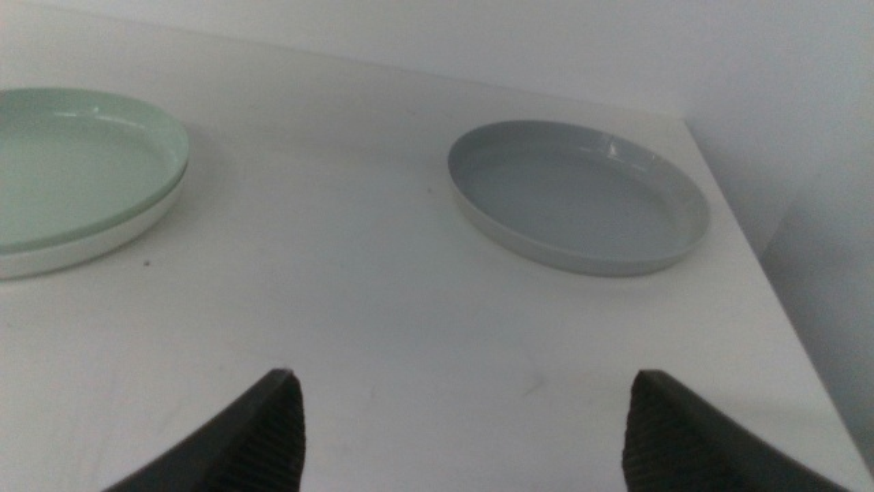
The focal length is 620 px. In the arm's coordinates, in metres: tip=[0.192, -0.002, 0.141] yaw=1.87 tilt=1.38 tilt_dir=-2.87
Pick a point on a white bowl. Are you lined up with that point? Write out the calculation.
White bowl: pixel (82, 249)
Going straight down, the gripper lands: below the image
Error right in the image ≈ -0.182 m
Error up in the image ≈ 0.192 m
Image right, in the arm's axes = (cos(yaw), sin(yaw)) = (cos(1.87), sin(1.87)) = (-0.295, 0.956)
Image up, in the arm's axes = (-sin(yaw), cos(yaw)) = (-0.956, -0.295)
Move = error right · image right + error up · image up = -0.182 · (-0.295, 0.956) + 0.192 · (-0.956, -0.295) = (-0.130, -0.231) m
Goal = tip + move = (0.192, -0.002) + (-0.130, -0.231) = (0.062, -0.233) m
Length of the move = √((-0.130)² + (-0.231)²) = 0.265 m
Lined up (within 0.02 m)? 0.265 ≥ 0.02, so no
